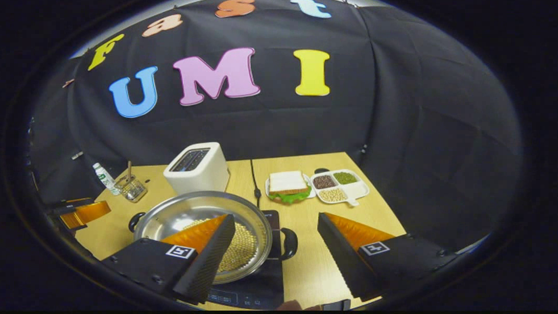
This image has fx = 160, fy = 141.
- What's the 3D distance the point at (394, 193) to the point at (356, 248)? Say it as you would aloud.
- eighty-seven centimetres
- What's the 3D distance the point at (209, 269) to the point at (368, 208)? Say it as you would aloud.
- forty-one centimetres
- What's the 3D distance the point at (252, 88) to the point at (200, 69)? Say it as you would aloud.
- twenty-five centimetres
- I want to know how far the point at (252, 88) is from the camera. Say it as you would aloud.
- fifty-five centimetres
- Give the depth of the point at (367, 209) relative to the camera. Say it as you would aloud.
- thirty-four centimetres
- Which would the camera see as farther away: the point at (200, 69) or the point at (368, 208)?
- the point at (200, 69)
